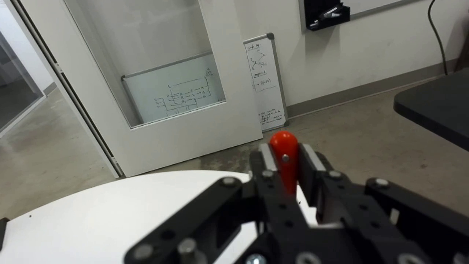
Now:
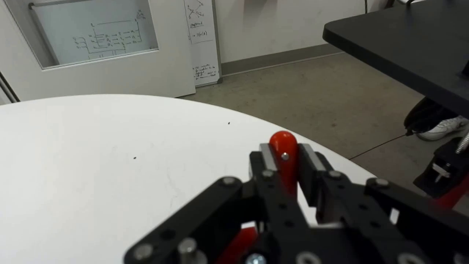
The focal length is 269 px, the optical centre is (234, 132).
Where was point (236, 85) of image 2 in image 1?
[303, 127]
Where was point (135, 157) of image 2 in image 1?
hidden
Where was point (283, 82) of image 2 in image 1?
[355, 120]
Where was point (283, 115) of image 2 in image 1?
[358, 157]
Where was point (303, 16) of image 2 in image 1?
[370, 50]
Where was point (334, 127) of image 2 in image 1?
[423, 167]
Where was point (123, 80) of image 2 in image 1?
[196, 132]
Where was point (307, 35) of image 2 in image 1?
[378, 68]
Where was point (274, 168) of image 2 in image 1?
on the gripper
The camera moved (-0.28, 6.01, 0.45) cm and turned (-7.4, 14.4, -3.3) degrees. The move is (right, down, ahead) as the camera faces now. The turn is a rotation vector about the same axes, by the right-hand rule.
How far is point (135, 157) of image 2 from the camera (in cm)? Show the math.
Match in image 1: hidden, so can't triangulate
Estimated depth ≈ 31.3 cm
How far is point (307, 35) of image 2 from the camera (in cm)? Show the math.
Match in image 1: (378, 68)
Lens distortion: small
With the camera's turn undone = (378, 68) rotated by (7.4, -14.4, 3.3) degrees = (307, 44)
Disparity in y = 44 − 35 = 9 px, too small to triangulate
Estimated depth ≈ 192.3 cm
